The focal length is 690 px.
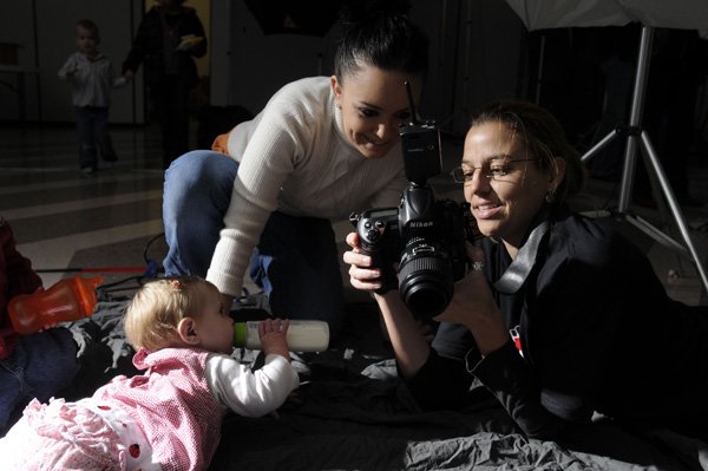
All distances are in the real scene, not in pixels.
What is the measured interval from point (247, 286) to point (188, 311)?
2.83 feet

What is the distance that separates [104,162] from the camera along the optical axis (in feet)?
14.6

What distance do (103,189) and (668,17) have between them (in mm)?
2655

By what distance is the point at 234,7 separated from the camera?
16.8ft

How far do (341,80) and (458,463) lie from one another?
699mm

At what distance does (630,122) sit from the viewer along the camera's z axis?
79.2 inches

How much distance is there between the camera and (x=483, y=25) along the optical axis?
5.72 meters

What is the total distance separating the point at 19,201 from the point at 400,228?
2.55 meters

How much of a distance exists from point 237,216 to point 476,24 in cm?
489

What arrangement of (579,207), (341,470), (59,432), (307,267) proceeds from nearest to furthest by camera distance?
(59,432), (341,470), (307,267), (579,207)

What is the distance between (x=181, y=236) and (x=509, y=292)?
828 mm

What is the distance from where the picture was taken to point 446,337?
113 centimetres

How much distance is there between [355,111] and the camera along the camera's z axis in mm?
1227

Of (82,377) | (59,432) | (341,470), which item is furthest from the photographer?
(82,377)

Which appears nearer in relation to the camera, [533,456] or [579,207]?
[533,456]

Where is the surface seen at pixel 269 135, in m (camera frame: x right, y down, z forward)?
(-0.16, -0.19, 1.33)

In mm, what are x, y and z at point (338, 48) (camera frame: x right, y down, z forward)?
(-30, -351, 1299)

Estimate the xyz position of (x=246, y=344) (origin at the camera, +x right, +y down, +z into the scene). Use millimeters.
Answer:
(-183, 184, 1170)

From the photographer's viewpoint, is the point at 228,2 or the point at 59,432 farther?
the point at 228,2

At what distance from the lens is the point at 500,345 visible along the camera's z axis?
97 cm

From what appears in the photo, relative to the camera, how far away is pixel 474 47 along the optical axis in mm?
5824

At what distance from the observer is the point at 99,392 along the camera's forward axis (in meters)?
1.02

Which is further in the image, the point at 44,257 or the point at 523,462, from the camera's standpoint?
the point at 44,257
